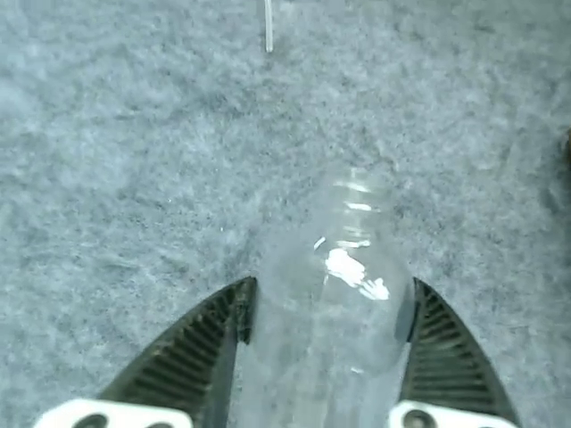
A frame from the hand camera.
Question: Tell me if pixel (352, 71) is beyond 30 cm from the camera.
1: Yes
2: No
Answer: 2

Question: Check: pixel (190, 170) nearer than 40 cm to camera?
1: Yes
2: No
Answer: 1

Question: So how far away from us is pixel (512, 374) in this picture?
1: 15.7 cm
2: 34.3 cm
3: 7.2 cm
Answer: 1

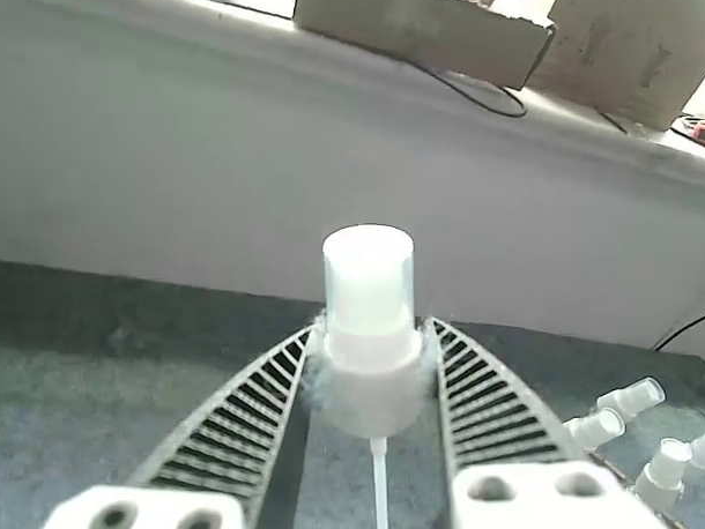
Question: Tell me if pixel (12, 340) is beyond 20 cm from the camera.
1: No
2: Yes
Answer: 2

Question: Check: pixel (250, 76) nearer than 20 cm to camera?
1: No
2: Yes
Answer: 1

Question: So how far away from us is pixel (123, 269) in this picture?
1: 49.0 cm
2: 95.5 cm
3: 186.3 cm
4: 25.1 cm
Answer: 1

